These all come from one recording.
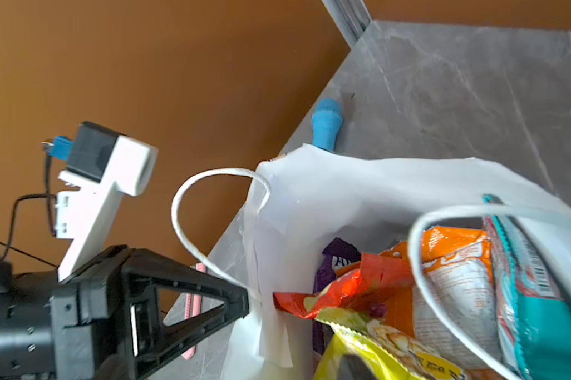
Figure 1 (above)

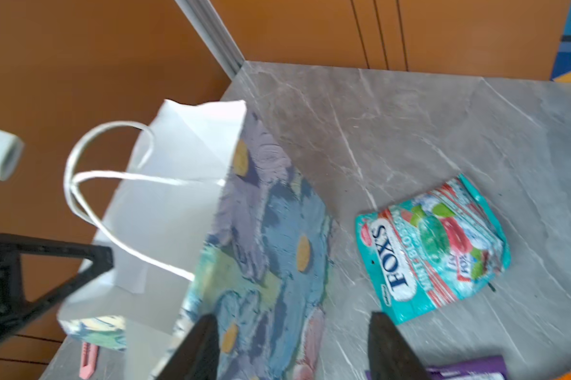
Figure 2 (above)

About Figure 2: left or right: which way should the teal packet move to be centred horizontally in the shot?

left

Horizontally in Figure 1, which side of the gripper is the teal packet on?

right

